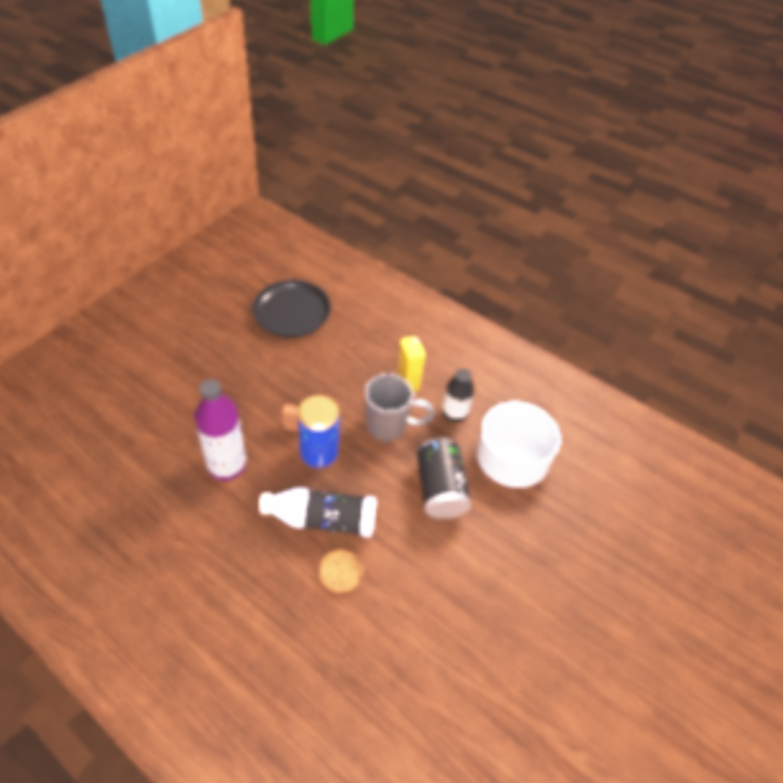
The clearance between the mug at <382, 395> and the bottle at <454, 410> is 0.04 meters.
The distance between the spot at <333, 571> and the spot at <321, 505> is 0.10 meters.
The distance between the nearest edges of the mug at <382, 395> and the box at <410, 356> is 0.04 meters.
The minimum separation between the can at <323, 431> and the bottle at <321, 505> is 0.06 meters.
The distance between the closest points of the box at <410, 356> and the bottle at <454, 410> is 0.06 meters.
